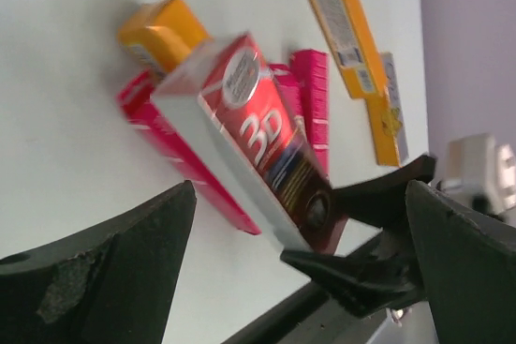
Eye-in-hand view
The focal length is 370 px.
Q1. If you stood in front of the camera facing into its lens, which hand would be on the side of the pink carton @ (142, 114): left or right?
A1. Right

Q2. If this picture were projected onto a translucent screen, which side would the pink carton @ (142, 114) be on for someone watching from behind it: left or right?
A2. Right

